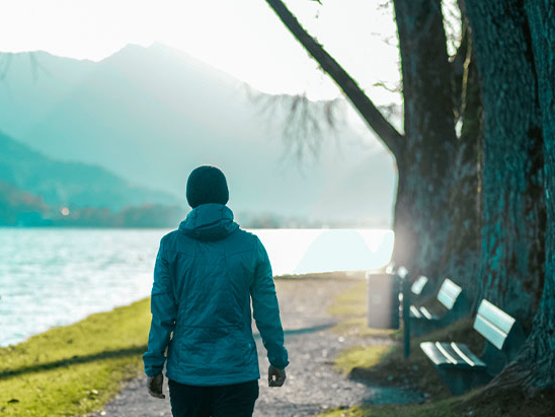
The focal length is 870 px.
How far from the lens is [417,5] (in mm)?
17534

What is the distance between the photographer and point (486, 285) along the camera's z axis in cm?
1145

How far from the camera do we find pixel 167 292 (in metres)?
4.72

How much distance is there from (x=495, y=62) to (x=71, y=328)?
12.5m

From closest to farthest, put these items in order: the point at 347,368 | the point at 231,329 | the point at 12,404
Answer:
1. the point at 231,329
2. the point at 12,404
3. the point at 347,368

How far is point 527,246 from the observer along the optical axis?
10.8 m

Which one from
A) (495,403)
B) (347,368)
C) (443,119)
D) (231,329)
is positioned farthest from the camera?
(443,119)

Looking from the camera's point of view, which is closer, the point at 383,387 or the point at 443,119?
the point at 383,387

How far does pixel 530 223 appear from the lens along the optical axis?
424 inches

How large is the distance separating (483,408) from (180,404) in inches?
161

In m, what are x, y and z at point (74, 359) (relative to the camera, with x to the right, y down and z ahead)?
(-3.36, 2.50, 14.04)

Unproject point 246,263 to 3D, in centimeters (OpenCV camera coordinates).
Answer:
(-17, 30, 473)

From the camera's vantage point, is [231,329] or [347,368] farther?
[347,368]

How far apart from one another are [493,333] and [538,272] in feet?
5.65

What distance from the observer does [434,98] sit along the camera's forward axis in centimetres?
1791

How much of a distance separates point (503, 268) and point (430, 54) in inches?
294

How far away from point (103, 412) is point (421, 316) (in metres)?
6.12

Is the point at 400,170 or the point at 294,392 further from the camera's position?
the point at 400,170

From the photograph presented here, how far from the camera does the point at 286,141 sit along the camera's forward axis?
1003 inches

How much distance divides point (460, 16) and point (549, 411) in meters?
13.0

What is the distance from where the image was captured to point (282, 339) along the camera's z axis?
4741 mm

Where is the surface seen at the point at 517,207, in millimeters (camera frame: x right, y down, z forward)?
(2840, 9, 10852)

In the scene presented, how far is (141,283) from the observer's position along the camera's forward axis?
150ft
